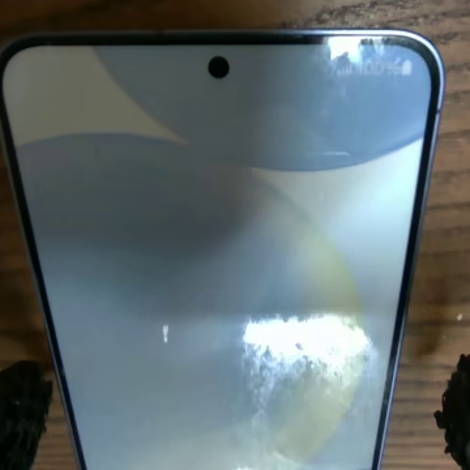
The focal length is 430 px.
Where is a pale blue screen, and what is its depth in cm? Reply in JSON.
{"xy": [227, 260], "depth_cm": 8.5}
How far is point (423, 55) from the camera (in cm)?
7.1
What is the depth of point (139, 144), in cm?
7.6
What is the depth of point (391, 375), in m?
0.099
